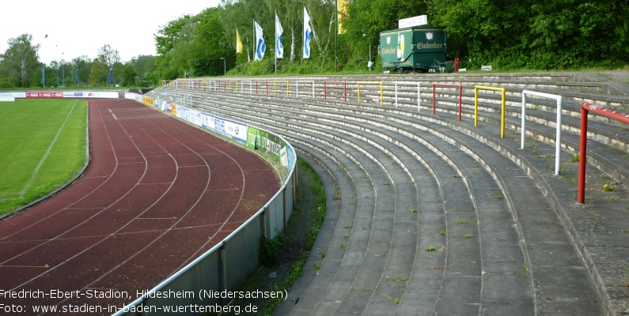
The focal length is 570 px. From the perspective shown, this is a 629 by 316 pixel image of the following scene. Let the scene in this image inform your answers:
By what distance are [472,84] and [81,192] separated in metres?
14.6

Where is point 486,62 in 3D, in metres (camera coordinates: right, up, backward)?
(11.36, 6.31, -37.50)

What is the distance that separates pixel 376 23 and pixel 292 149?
33501 mm

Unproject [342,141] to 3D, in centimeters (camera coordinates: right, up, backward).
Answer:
(97, 55, -1927)

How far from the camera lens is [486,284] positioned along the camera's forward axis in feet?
18.2

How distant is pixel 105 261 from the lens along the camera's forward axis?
10.3 metres

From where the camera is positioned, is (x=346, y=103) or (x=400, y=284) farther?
(x=346, y=103)

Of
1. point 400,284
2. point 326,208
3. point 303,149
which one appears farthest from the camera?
point 303,149

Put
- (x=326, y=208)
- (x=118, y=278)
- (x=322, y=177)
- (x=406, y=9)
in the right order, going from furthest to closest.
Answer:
(x=406, y=9) > (x=322, y=177) > (x=326, y=208) > (x=118, y=278)

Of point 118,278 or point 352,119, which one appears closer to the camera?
point 118,278

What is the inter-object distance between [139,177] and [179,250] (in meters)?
9.33

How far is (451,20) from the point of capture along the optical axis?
36.5 m

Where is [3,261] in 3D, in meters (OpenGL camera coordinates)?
(-5.73, -1.92, -10.55)

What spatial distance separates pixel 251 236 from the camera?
27.2 ft

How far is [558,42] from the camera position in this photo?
32.7 metres

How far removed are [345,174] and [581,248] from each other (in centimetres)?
967

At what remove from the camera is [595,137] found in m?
9.28

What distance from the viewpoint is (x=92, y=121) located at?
45919mm

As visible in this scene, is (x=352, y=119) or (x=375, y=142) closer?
(x=375, y=142)

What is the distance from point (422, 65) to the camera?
33.5 meters

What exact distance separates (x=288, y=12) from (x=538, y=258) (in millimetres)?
62241

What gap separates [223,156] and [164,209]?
8.91 m

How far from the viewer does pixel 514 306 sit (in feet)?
16.5
